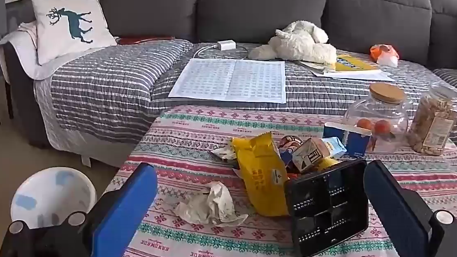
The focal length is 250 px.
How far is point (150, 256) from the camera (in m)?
0.253
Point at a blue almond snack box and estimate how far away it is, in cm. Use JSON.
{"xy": [356, 138], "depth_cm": 45.9}
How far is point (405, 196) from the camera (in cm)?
7.8
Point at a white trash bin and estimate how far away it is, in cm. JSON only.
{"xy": [56, 192], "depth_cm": 37.0}
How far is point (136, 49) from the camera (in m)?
0.892
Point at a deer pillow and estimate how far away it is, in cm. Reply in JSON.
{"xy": [70, 25], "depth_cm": 79.2}
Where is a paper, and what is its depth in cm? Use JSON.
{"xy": [214, 79], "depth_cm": 67.8}
